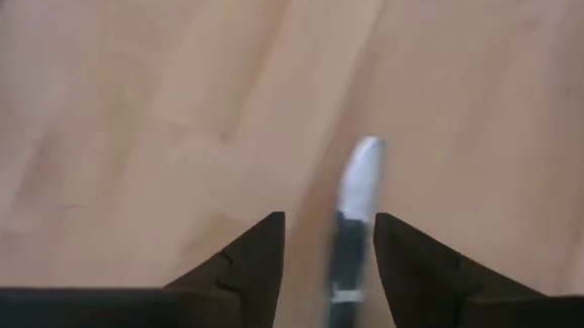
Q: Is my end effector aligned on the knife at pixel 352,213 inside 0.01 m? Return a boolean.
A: False
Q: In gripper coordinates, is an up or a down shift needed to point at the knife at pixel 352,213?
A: Down
